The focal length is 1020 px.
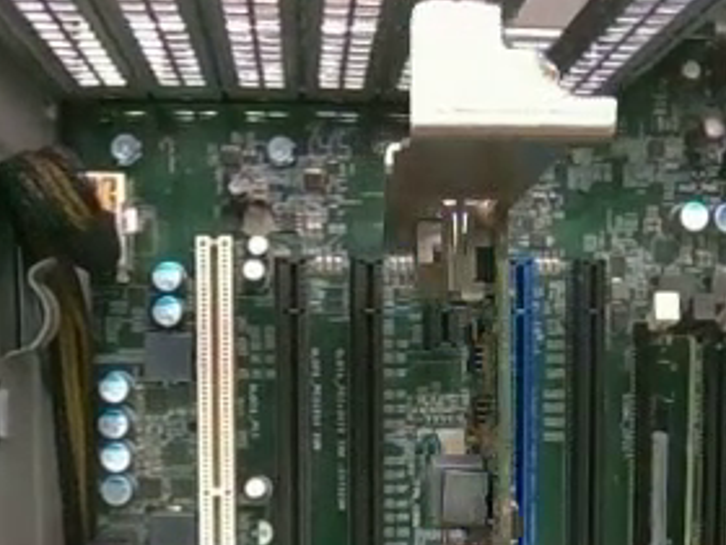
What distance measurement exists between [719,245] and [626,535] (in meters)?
0.087

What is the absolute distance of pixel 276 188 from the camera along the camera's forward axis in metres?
0.286

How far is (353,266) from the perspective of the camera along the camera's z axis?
0.930ft

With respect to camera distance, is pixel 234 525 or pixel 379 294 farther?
pixel 379 294

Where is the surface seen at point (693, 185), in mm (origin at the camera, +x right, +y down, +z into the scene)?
(94, -24, 293)

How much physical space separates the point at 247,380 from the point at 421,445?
0.051 m

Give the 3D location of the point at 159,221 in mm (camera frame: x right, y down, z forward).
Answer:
(-55, -13, 283)

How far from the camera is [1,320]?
0.227 metres

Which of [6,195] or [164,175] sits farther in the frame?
[164,175]

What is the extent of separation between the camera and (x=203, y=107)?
28.7cm

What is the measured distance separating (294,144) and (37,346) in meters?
0.092

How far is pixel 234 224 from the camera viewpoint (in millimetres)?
285

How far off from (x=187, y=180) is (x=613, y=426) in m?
0.136

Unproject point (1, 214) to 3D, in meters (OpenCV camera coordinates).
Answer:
(-0.079, -0.012, 0.230)

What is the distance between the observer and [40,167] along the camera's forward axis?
8.50 inches

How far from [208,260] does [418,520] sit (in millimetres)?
91

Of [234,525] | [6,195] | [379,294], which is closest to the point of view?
[6,195]

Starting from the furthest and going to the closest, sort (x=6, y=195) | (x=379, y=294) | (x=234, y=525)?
(x=379, y=294)
(x=234, y=525)
(x=6, y=195)

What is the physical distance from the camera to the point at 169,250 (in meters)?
0.283

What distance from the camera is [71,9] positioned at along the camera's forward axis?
0.705 feet

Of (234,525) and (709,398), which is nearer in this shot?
(234,525)

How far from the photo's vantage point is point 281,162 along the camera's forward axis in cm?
28.7

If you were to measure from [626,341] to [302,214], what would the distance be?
0.097 metres
